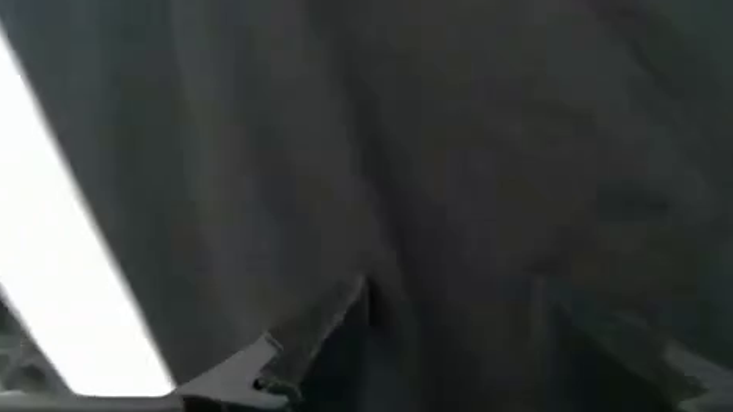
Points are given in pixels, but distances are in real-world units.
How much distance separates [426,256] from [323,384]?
52mm

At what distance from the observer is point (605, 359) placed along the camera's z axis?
2.76 inches

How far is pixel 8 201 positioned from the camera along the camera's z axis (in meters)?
0.17

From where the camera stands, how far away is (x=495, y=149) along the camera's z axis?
11.2 cm

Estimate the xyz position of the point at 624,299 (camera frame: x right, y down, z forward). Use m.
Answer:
(0.055, 0.020, 0.105)

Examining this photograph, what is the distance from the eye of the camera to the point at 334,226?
0.409 feet

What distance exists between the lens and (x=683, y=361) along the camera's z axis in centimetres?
6.5

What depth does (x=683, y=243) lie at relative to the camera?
10.1cm

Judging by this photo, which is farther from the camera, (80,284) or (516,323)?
(80,284)

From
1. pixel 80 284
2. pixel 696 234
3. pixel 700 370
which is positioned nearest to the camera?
pixel 700 370

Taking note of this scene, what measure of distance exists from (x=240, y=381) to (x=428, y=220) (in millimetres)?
64

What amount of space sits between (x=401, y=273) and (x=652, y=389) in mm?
65

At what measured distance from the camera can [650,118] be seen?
0.10 meters

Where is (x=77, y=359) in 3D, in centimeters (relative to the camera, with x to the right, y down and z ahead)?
(-8.7, 4.7, 15.8)

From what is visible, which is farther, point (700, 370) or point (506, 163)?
point (506, 163)

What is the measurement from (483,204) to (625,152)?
0.03 m

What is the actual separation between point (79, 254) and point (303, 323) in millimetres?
111

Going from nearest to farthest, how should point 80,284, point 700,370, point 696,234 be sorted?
point 700,370 → point 696,234 → point 80,284

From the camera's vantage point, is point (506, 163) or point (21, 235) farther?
point (21, 235)

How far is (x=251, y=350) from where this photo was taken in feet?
0.23

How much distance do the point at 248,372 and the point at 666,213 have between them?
8.9 centimetres

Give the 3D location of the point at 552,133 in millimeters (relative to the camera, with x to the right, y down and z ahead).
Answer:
(41, -16, 109)

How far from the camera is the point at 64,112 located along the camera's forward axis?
6.15 inches
